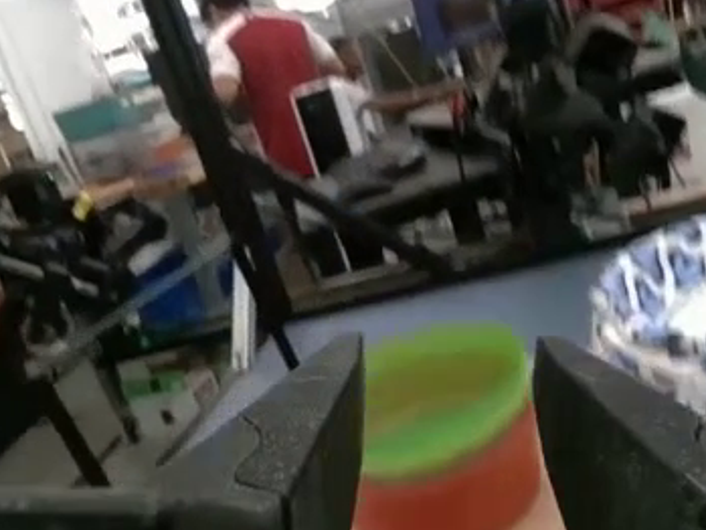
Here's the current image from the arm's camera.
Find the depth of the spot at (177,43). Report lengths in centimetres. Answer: That's 76 centimetres.
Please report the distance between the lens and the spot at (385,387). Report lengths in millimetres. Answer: It's roughly 388 millimetres from the lens.
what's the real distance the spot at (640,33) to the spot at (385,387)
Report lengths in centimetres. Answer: I get 43 centimetres.
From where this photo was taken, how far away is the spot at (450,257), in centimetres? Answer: 84 centimetres.
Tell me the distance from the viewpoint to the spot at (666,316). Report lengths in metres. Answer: Maybe 0.35 metres.
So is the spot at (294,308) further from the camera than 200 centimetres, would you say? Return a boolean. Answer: false
